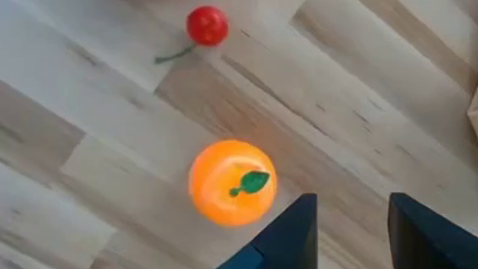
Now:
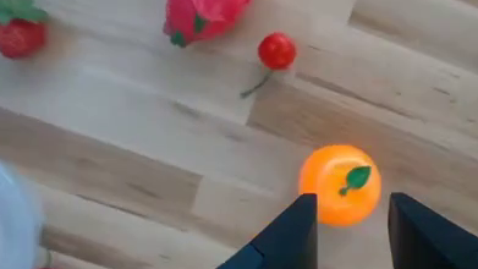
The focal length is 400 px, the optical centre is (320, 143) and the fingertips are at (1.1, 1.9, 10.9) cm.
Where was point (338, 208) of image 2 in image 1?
[223, 207]
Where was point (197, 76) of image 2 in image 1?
[111, 24]
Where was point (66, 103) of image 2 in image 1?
out of view
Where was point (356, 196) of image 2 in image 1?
[245, 200]
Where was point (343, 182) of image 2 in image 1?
[237, 182]
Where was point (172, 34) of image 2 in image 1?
out of view
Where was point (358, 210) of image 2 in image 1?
[244, 214]
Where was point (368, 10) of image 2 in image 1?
[314, 15]
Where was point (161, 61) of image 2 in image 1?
out of view
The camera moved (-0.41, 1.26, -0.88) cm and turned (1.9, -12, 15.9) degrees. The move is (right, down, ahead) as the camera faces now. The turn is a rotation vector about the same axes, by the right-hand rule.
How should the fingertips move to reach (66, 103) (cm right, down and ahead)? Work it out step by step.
Same point in image 1: out of view, so can't triangulate
Depth: about 28.4 cm
Right of the camera: about -18.3 cm
Down from the camera: about -2.9 cm
From the fingertips = (right, down, depth) - fingertips = (-18.3, -2.9, 28.4) - (1.1, 1.9, 10.9) = (-19.4, -4.8, 17.5) cm
If I closed now, would that point be between the fingertips? no
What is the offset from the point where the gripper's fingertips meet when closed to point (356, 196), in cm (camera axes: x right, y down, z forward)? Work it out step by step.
Same point in image 1: (245, 200)
Lens distortion: small
Corrected for the turn = (245, 200) rotated by (-1.9, 12, -15.9) degrees = (349, 219)
Shift in y = 219 - 196 = 23 px
Pixels from centre = 219 - 143 = 76 px
Depth = (focal length * move down - pixels from centre * move ahead) / shift = (400 * 1.26 - 76 * (-0.88)) / 23 = (504 - (-66.88)) / 23 = 570.88 / 23 = 24.8 cm
Right of the camera = (x - centre x) * depth / focal length = (356 - 320) * 24.8 / 400 = 2.2 cm
Down from the camera = (y - centre y) * depth / focal length = (196 - 143) * 24.8 / 400 = 3.3 cm
From the fingertips = (right, down, depth) - fingertips = (2.2, 3.3, 24.8) - (1.1, 1.9, 10.9) = (1.1, 1.4, 13.9) cm
If I closed now, would that point be between the fingertips? no
